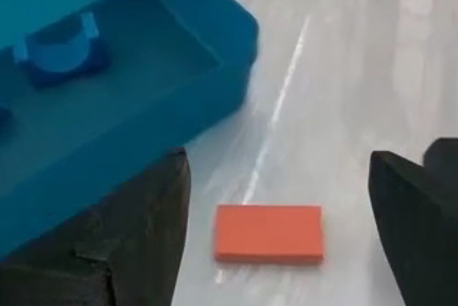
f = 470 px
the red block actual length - 6 centimeters
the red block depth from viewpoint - 26 centimeters
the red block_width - 3 centimeters
